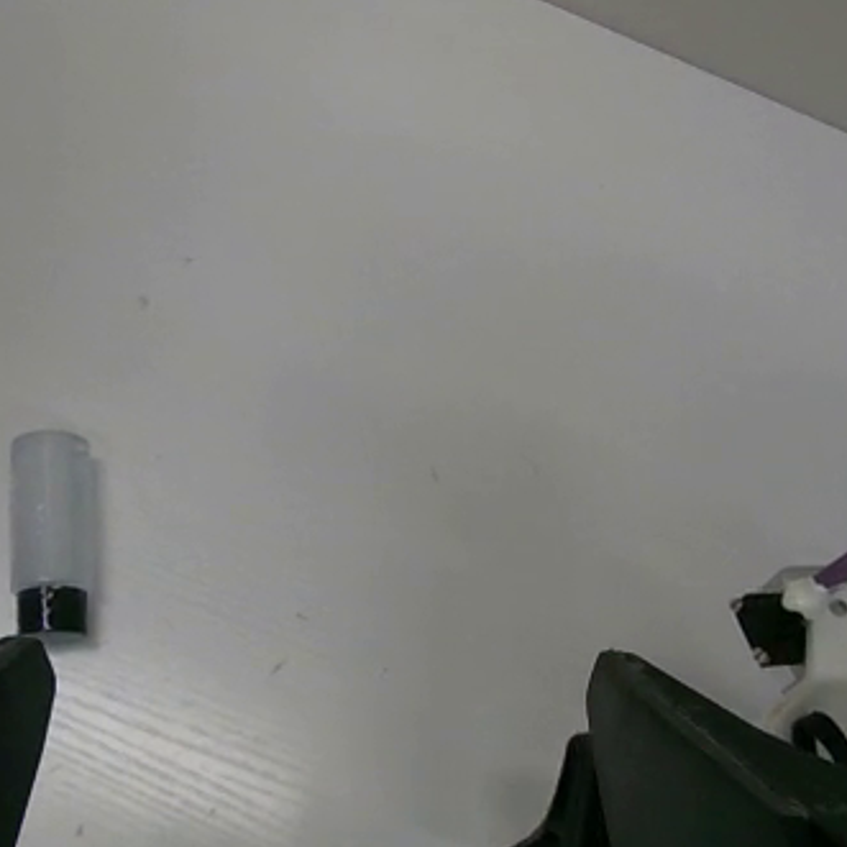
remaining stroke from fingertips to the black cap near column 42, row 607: 171 millimeters
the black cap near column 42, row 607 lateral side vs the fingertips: left
